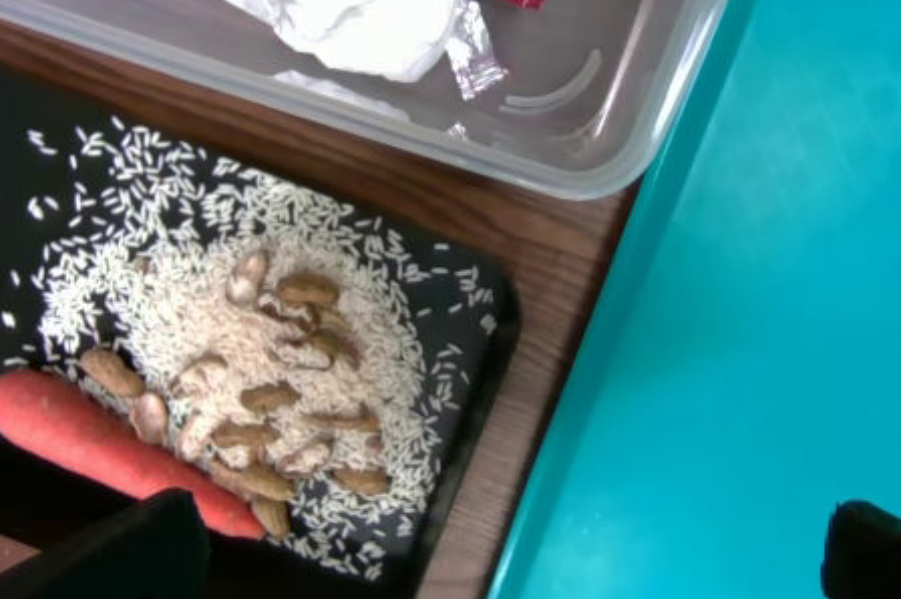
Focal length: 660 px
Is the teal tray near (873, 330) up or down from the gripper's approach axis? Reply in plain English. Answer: For pointing at the teal tray near (873, 330), the required vertical shift in the gripper frame is down.
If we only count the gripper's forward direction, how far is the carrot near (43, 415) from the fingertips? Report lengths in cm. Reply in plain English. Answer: For the fingertips to be even with the carrot, the arm must advance 15.6 centimeters.
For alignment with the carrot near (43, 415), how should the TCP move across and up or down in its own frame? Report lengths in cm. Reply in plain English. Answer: Aligning the claw with the carrot near (43, 415) in the gripper's frame takes 20.4 centimeters to the left and 9.6 centimeters down.
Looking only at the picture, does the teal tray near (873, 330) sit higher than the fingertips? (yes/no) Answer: Yes.
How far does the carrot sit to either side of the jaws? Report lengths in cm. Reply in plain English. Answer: Taken left-right from the claw, the carrot is located 20.4 centimeters to the left.
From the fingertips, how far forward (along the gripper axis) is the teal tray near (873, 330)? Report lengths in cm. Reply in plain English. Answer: Along the tool axis, the teal tray sits beyond the tool tip by 15.6 centimeters.
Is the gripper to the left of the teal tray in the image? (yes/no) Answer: Yes
